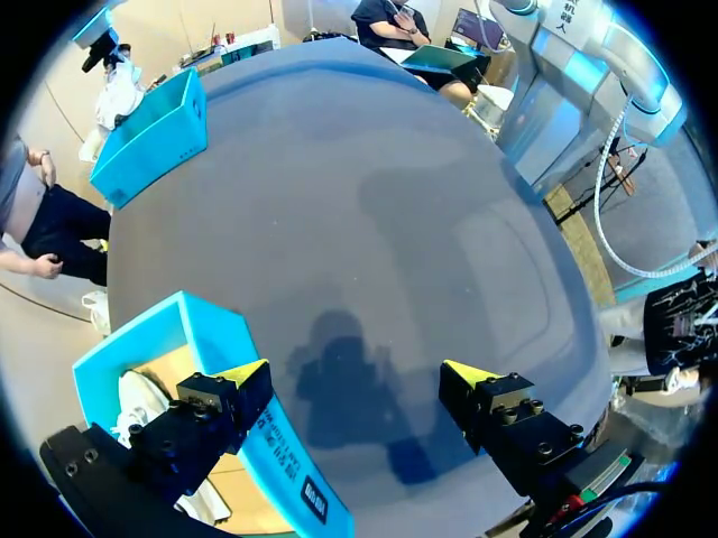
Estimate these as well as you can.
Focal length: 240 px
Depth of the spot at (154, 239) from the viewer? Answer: 33.8 centimetres.
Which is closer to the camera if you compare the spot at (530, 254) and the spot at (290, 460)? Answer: The spot at (290, 460).
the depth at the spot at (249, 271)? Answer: 32.9 centimetres.
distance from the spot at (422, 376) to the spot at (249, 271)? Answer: 29.0 centimetres.
